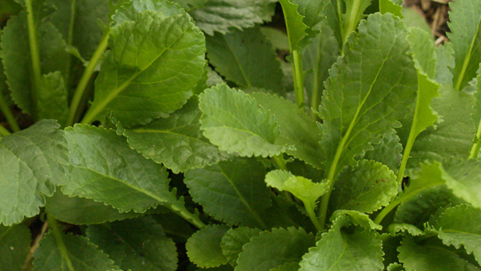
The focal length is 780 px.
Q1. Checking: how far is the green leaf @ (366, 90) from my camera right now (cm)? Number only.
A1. 36.9

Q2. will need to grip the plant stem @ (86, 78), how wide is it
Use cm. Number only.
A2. 0.5

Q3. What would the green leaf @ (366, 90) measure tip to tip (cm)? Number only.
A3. 8.2

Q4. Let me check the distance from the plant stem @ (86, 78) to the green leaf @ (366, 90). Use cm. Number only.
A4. 17.1

